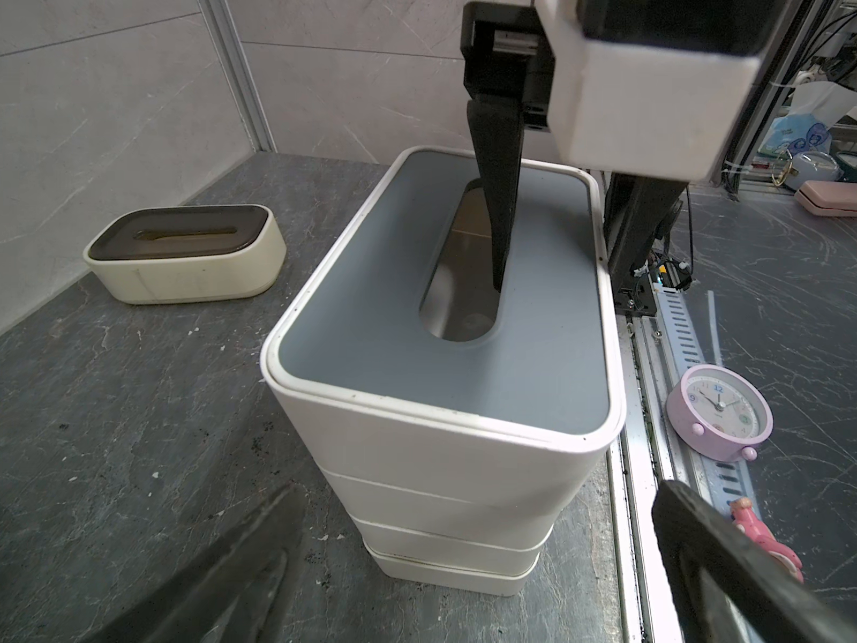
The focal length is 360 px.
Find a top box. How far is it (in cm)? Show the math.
Position in the image: (442, 357)
Endpoints: (317, 267), (607, 449)
Apparent size = sqrt((607 - 317)**2 + (449 - 267)**2) = 342 px
Real size ~ 12.2 cm
Distance from the camera = focal length * real size / apparent size = 360 * 12.2 / 342 = 12.8 cm
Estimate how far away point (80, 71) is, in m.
0.500
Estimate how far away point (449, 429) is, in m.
0.105
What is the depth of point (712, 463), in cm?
34.4
